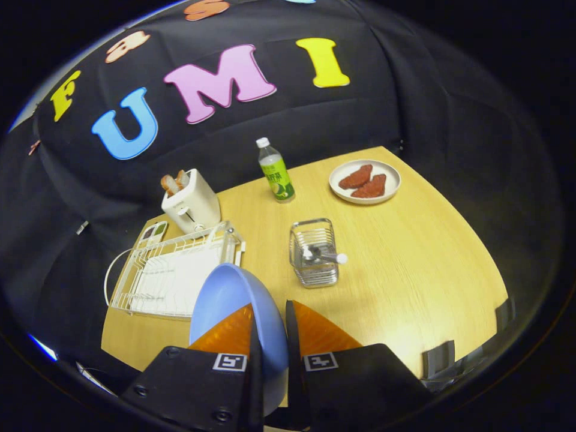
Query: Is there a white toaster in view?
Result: yes
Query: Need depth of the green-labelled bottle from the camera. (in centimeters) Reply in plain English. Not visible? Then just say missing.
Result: Looking through the camera, the green-labelled bottle is about 48.2 cm away.
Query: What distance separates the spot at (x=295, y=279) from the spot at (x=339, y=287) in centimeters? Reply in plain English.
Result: Taking depth into account, the spot at (x=295, y=279) and the spot at (x=339, y=287) are 8.8 cm apart.
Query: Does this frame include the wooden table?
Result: yes
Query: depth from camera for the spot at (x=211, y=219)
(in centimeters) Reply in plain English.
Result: Looking through the camera, the spot at (x=211, y=219) is about 54.0 cm away.
